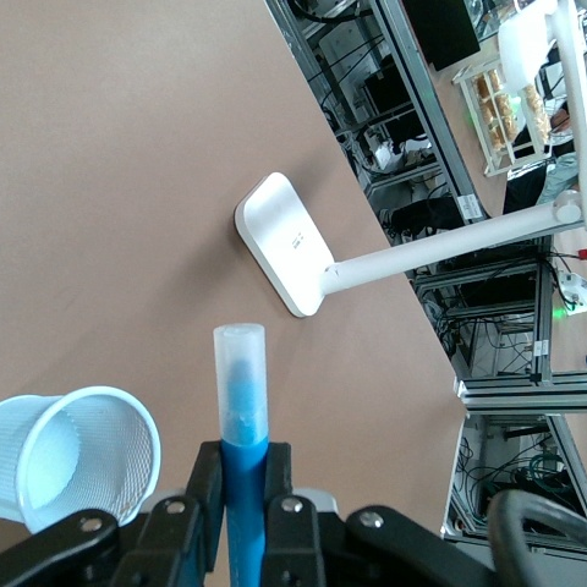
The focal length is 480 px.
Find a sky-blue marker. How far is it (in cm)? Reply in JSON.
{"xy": [243, 492], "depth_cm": 14.5}
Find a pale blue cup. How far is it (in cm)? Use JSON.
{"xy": [66, 464], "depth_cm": 34.4}
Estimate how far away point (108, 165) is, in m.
0.423
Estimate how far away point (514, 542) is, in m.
0.092
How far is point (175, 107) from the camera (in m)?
0.499
